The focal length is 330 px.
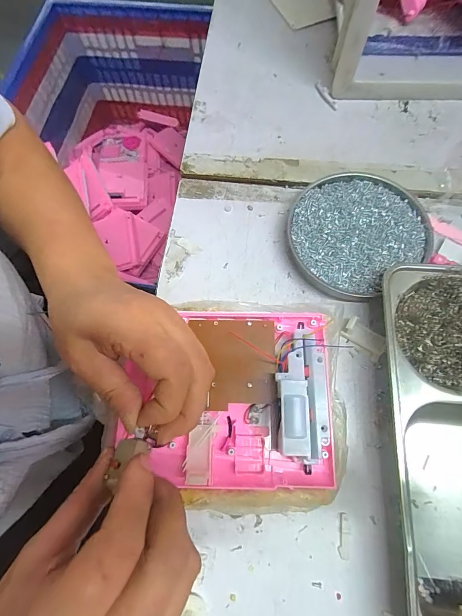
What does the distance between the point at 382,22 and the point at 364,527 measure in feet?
1.825

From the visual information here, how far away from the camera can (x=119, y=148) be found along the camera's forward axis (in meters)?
0.989

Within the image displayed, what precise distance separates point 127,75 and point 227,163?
95.0cm

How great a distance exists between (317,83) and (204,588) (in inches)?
20.97

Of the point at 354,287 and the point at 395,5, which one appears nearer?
the point at 354,287

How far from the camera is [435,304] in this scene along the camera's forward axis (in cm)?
28.1

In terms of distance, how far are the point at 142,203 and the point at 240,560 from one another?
31.33 inches

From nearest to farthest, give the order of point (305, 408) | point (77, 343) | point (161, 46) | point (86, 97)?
point (77, 343) < point (305, 408) < point (161, 46) < point (86, 97)

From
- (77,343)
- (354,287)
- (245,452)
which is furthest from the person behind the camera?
(354,287)

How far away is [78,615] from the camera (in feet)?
0.390

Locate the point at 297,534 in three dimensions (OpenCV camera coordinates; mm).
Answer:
(53, 180, 264)

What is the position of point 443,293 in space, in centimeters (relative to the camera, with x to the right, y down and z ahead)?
(18.2, -1.3, 28.4)

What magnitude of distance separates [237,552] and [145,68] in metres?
1.235

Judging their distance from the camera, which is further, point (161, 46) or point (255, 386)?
point (161, 46)

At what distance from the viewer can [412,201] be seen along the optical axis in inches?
13.34

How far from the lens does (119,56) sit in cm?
100.0

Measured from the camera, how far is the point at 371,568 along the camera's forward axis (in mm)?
254

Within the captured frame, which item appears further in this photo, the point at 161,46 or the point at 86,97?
the point at 86,97

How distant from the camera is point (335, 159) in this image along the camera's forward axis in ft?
1.220

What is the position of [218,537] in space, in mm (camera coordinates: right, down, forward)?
(-10, 183, 264)

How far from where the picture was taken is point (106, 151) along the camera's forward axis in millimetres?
1000

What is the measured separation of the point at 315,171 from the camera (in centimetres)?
37.1

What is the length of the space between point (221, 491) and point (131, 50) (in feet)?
3.914
